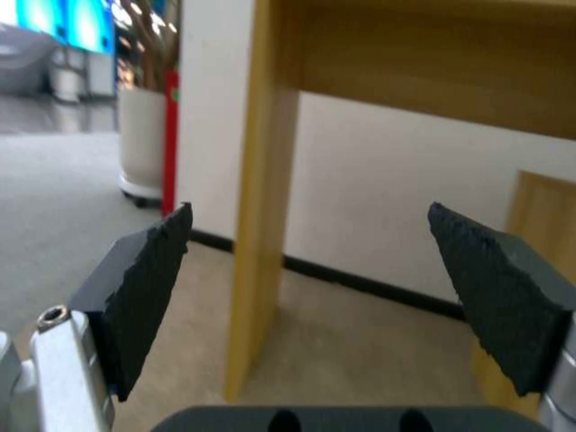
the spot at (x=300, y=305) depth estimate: 42.7in
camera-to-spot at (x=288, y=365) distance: 32.3in
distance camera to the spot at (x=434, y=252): 44.7in
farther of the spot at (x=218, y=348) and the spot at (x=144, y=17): The spot at (x=144, y=17)
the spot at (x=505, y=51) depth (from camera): 28.9in
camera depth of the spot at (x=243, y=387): 28.7in
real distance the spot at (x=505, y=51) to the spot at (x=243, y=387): 36.1in
